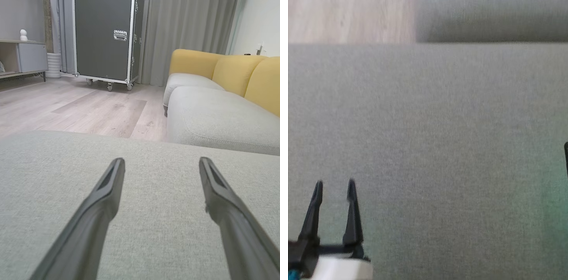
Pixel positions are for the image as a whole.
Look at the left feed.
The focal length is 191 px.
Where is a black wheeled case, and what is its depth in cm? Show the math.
Position in the image: (104, 39)
Edges: (75, 45), (133, 45)
Size in pixels = 133 - 75 = 58 px
True size ≈ 71.2 cm
Depth = focal length · true size / size in pixels = 191 · 71.2 / 58 = 234.5 cm
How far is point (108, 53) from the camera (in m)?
2.326
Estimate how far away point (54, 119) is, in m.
1.420
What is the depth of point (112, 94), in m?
2.393
